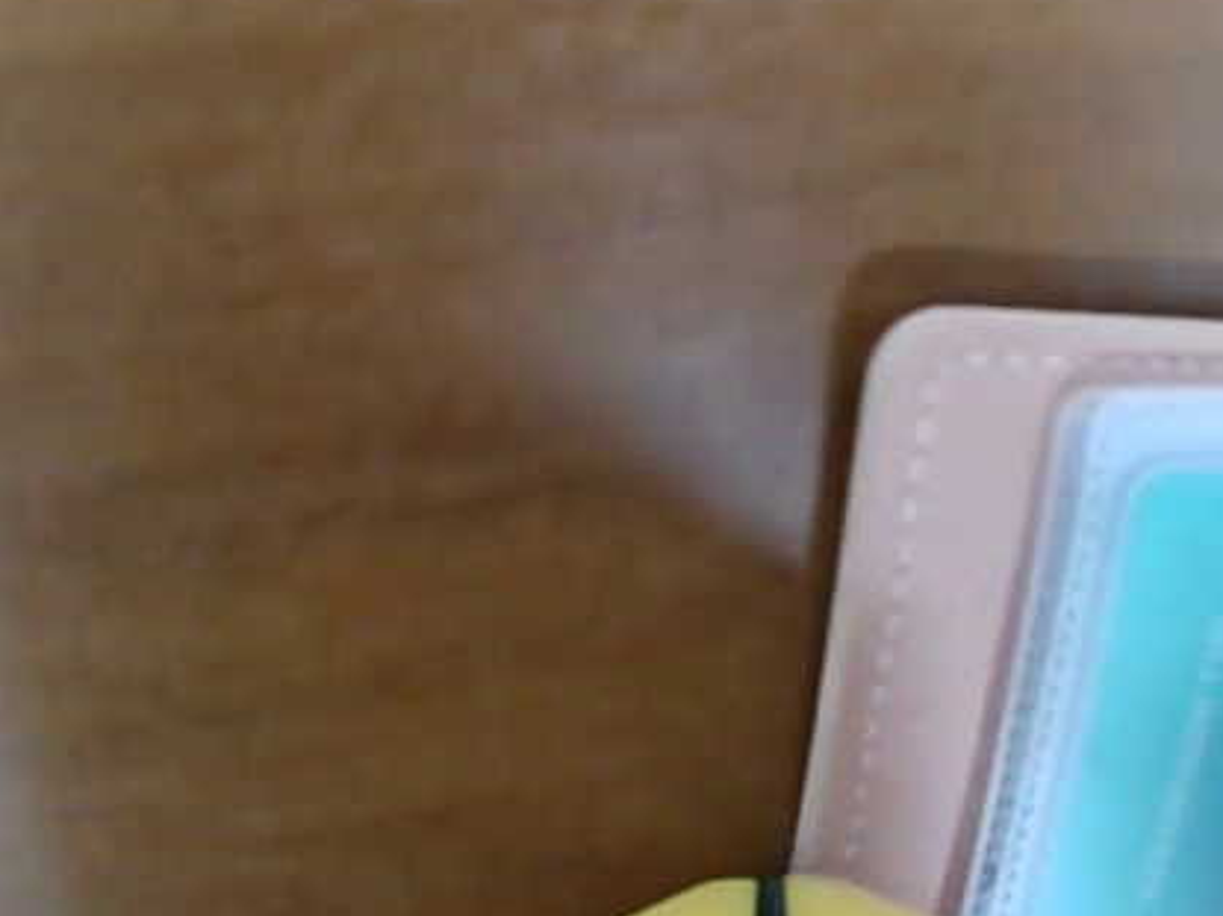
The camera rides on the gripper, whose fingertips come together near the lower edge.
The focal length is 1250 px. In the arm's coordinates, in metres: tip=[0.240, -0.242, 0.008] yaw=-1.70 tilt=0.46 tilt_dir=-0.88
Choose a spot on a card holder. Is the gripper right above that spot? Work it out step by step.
Card holder: at (906, 605)
Where the gripper would land: (822, 904)
Gap right in the image ~ 0.006 m
Gap up in the image ~ 0.027 m
Image right, in the arm's axes = (cos(yaw), sin(yaw)) = (cos(-1.70), sin(-1.70)) = (-0.129, -0.992)
Image up, in the arm's axes = (-sin(yaw), cos(yaw)) = (0.992, -0.129)
Move = gap right * image right + gap up * image up = 0.006 * (-0.129, -0.992) + 0.027 * (0.992, -0.129) = (0.026, -0.009) m
Goal = tip + move = (0.240, -0.242) + (0.026, -0.009) = (0.266, -0.251) m
Length of the move = sqrt(0.026**2 + (-0.009)**2) = 0.028 m
Lined up (within 0.02 m)? 0.028 >= 0.02, so no
